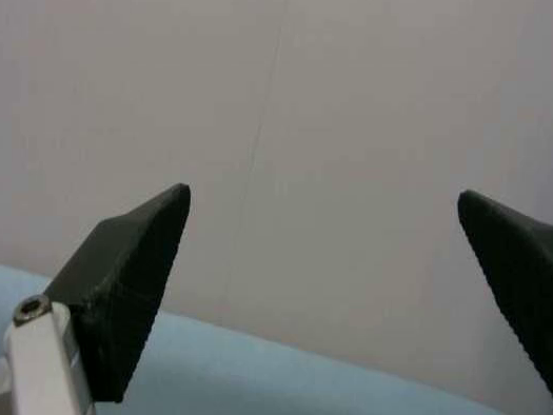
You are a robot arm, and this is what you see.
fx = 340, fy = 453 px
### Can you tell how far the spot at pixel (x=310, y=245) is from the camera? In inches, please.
25.7

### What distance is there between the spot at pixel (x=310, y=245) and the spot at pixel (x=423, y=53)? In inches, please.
13.7

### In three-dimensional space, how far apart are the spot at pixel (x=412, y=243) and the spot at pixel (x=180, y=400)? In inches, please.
18.5

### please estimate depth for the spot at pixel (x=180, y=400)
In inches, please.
20.2

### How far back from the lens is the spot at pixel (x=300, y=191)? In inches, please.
25.3

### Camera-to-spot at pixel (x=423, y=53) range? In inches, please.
24.6

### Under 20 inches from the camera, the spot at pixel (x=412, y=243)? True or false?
false

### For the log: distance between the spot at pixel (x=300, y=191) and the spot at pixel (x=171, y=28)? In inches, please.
12.2

